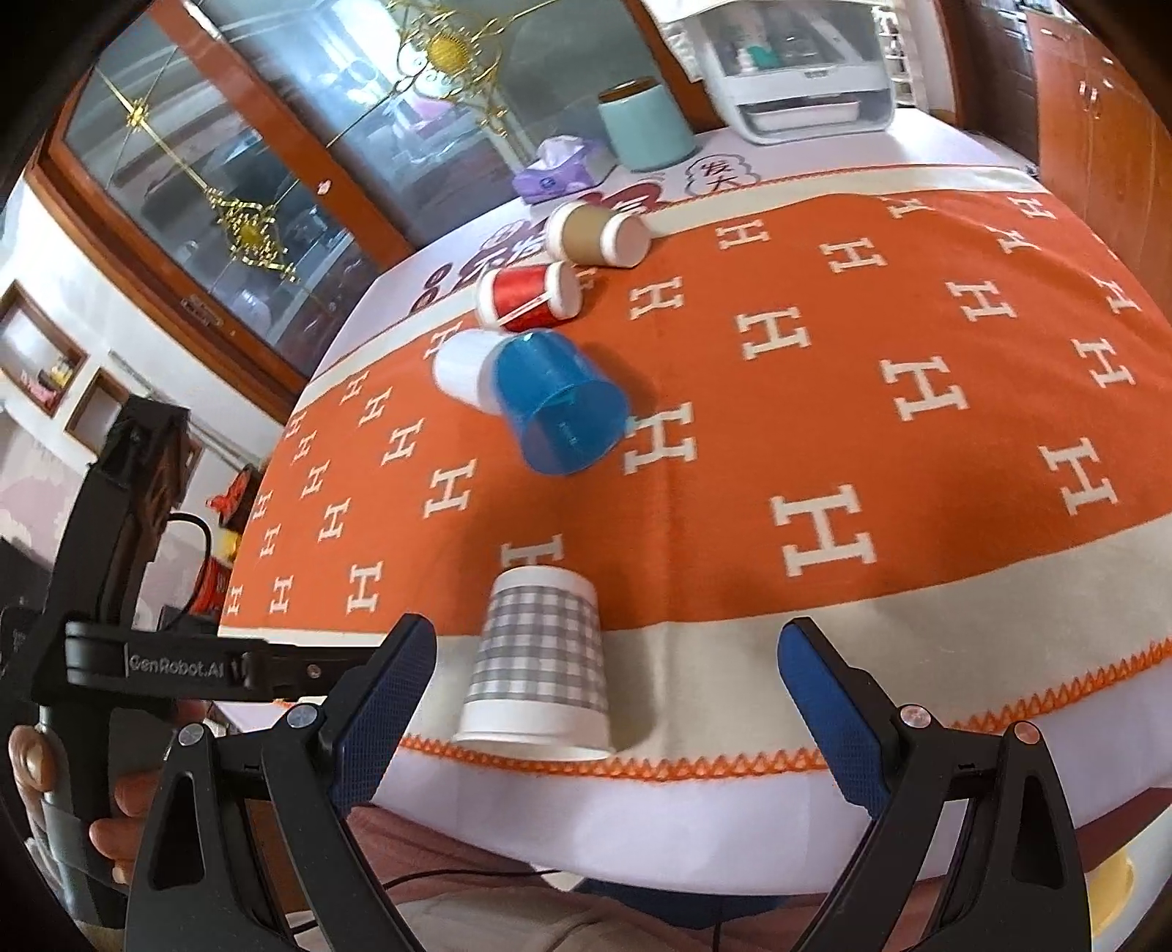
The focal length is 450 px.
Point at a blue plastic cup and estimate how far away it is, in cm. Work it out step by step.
Position in the image: (559, 407)
Edge pixels: (516, 438), (592, 362)
Size in pixels = sqrt((592 - 516)**2 + (438 - 362)**2) = 107 px
Physical size ~ 6.6 cm
Distance = focal length * physical size / size in pixels = 450 * 6.6 / 107 = 27.8 cm
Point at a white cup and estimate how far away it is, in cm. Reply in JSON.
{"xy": [461, 363], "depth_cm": 33.7}
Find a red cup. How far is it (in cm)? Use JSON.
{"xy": [528, 294], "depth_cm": 35.8}
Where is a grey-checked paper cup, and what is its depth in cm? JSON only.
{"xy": [538, 663], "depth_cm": 18.3}
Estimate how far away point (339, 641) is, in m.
0.332
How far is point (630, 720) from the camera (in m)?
0.211
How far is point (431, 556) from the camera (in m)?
0.326
